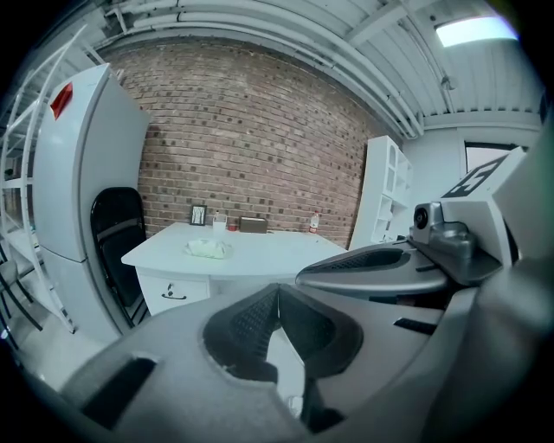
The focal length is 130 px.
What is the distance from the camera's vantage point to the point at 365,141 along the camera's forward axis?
131.7 cm

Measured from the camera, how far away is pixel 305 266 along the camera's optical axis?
1.922 feet

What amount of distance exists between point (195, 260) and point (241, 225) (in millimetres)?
464

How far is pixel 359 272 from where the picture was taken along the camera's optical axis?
0.07m

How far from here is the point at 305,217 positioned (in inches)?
47.81

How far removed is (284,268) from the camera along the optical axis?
1.761ft

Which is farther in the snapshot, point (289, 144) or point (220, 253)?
point (289, 144)

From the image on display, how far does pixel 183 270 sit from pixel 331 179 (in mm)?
1353

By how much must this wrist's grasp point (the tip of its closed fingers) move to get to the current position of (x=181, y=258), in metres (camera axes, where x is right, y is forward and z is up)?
(-0.394, 0.334, -0.103)

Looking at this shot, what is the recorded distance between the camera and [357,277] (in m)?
0.07

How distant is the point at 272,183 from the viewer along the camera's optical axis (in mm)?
1038

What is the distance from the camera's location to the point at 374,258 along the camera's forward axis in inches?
4.04

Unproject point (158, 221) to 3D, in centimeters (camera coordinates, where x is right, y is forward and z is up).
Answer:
(-89.4, 78.6, -1.8)

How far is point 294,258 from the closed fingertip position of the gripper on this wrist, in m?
0.57

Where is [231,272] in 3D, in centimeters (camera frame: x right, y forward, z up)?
(-16.9, 44.6, -19.7)

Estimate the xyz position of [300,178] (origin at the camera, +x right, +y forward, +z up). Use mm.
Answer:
(205, 1114, 362)

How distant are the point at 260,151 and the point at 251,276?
888 mm

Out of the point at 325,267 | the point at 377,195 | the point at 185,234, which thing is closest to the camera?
the point at 325,267

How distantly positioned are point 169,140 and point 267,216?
970 mm

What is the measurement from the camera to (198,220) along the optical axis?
2.840 feet

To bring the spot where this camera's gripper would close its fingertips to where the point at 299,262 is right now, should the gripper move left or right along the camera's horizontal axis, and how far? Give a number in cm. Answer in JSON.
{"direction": "right", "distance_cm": 10.1}

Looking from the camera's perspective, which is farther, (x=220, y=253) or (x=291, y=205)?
(x=291, y=205)

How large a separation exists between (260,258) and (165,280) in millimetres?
418

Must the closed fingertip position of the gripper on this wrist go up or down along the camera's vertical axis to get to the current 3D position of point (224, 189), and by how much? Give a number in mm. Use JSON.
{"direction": "up", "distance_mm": 275}

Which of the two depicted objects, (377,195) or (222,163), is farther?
(377,195)

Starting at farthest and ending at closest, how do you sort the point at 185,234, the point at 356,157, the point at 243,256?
1. the point at 356,157
2. the point at 185,234
3. the point at 243,256

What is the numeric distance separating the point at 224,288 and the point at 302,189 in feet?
3.18
